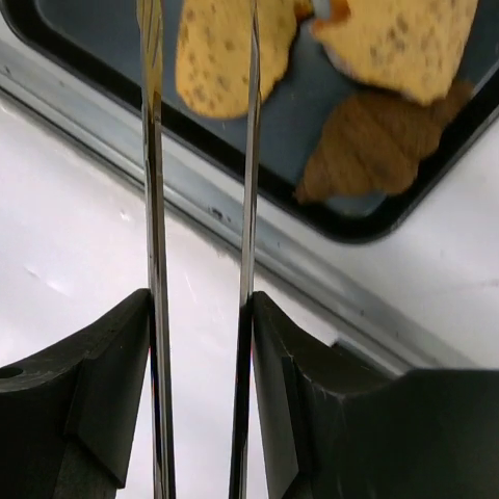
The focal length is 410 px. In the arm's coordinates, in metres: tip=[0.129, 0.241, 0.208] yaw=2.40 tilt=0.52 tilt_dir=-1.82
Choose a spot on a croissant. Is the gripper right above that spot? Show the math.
Croissant: at (368, 150)
Where the gripper would land: (274, 175)
Gap right in the image ~ 0.062 m
Gap up in the image ~ 0.031 m
Image right, in the arm's axes = (cos(yaw), sin(yaw)) = (cos(2.40), sin(2.40)) = (-0.737, 0.675)
Image up, in the arm's axes = (-sin(yaw), cos(yaw)) = (-0.675, -0.737)
Move = gap right * image right + gap up * image up = 0.062 * (-0.737, 0.675) + 0.031 * (-0.675, -0.737) = (-0.067, 0.019) m
Target = tip + move = (0.129, 0.241) + (-0.067, 0.019) = (0.062, 0.260) m
Distance to move = sqrt((-0.067)**2 + 0.019**2) = 0.070 m
Lined up (within 0.02 m)? 0.070 >= 0.02, so no
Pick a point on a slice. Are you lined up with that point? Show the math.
Slice: at (212, 52)
Where the gripper would land: (274, 175)
Gap right in the image ~ -0.041 m
Gap up in the image ~ 0.087 m
Image right, in the arm's axes = (cos(yaw), sin(yaw)) = (cos(2.40), sin(2.40)) = (-0.737, 0.675)
Image up, in the arm's axes = (-sin(yaw), cos(yaw)) = (-0.675, -0.737)
Move = gap right * image right + gap up * image up = -0.041 * (-0.737, 0.675) + 0.087 * (-0.675, -0.737) = (-0.029, -0.092) m
Target = tip + move = (0.129, 0.241) + (-0.029, -0.092) = (0.100, 0.149) m
Distance to move = sqrt((-0.029)**2 + (-0.092)**2) = 0.096 m
Lined up (within 0.02 m)? 0.096 >= 0.02, so no
